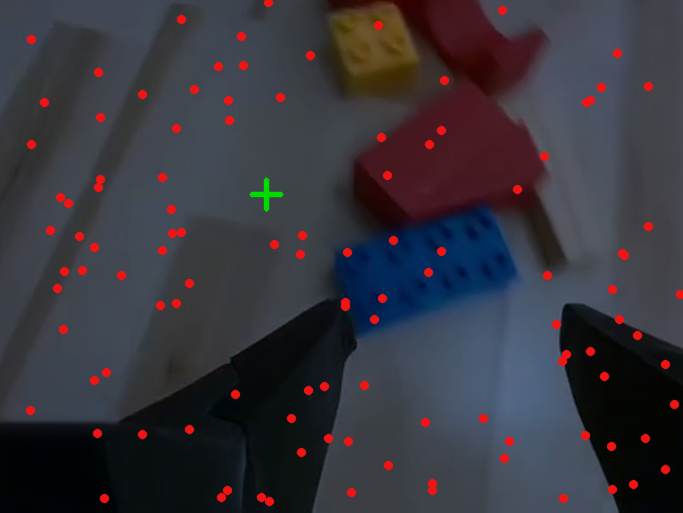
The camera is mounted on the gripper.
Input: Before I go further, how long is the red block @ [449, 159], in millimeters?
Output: approx. 71 millimetres
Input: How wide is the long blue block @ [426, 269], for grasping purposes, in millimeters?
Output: approx. 32 millimetres
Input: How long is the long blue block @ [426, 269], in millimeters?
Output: approx. 66 millimetres
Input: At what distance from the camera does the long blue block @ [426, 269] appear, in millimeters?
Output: approx. 185 millimetres
